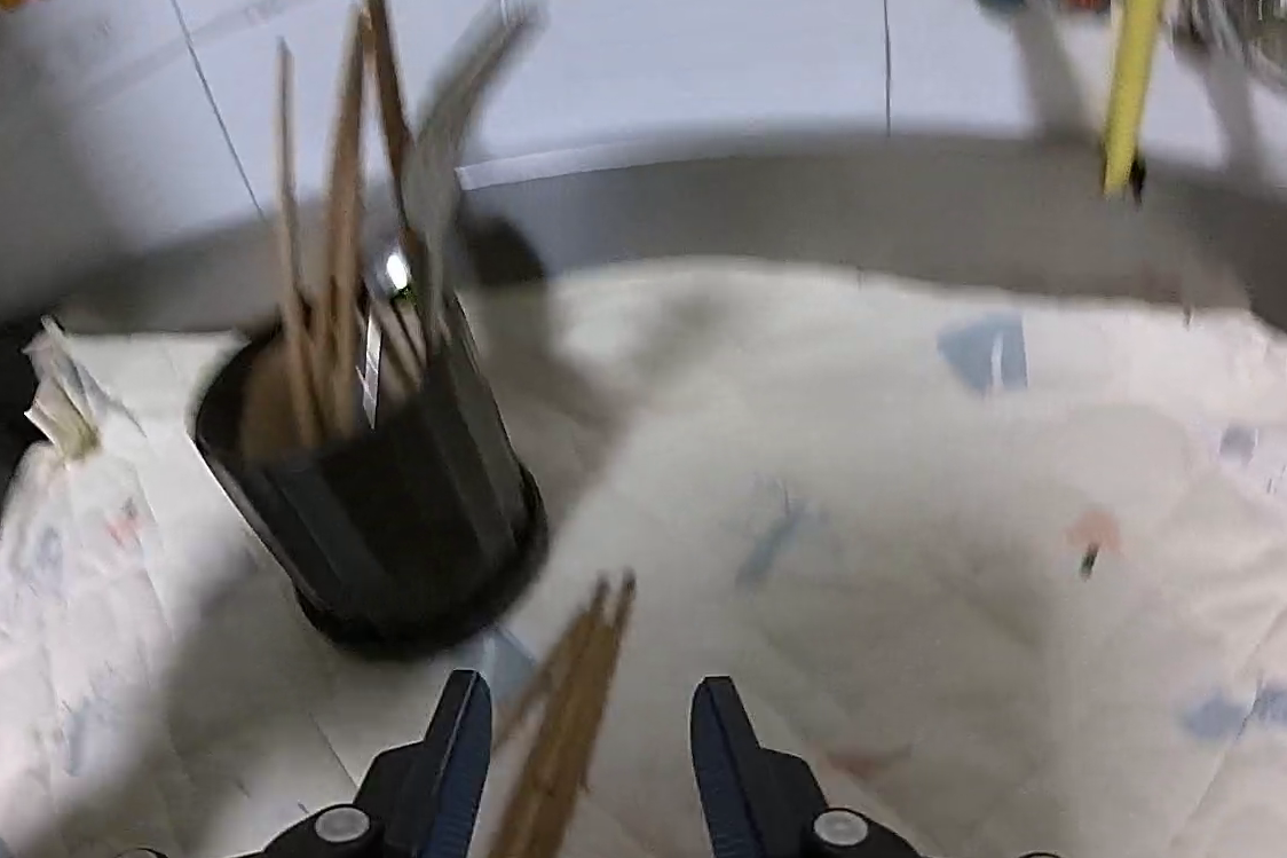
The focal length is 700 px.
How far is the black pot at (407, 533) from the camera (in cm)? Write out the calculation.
True size ~ 9.4 cm
Edge pixels: (256, 532), (503, 424)
Apparent size = sqrt((503 - 256)**2 + (532 - 424)**2) = 270 px
Distance from the camera = focal length * true size / apparent size = 700 * 9.4 / 270 = 24.4 cm
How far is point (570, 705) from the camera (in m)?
0.239
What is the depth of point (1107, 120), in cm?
23.1
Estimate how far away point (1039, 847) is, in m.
0.170
